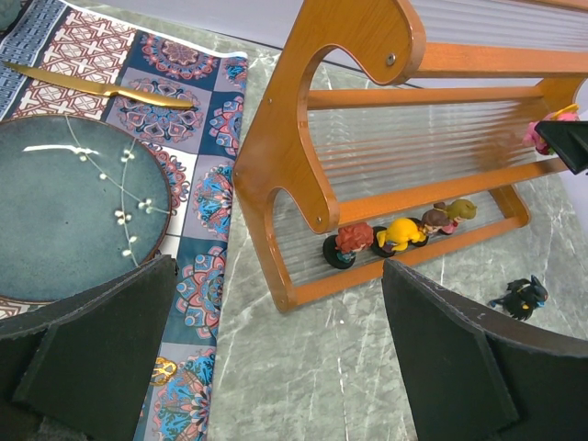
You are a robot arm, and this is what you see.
Relative to the spot at column 324, row 211, the spot at column 17, row 59 is further back by 5in.
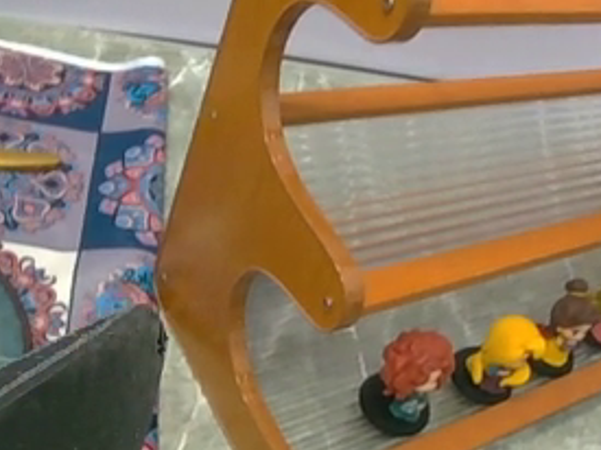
Relative to the spot at column 217, row 199, the spot at column 158, row 302 is further back by 3in.
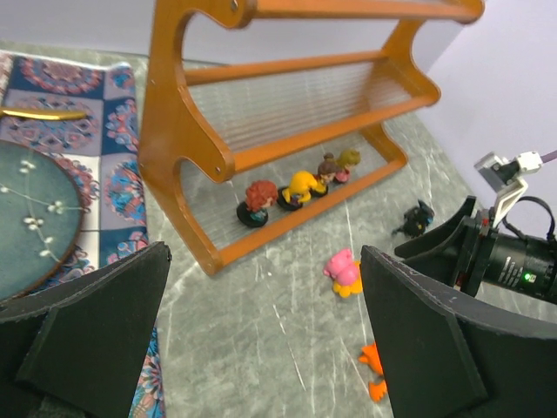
Relative to the spot at column 35, row 336, the spot at column 56, row 118 is further back by 16in.
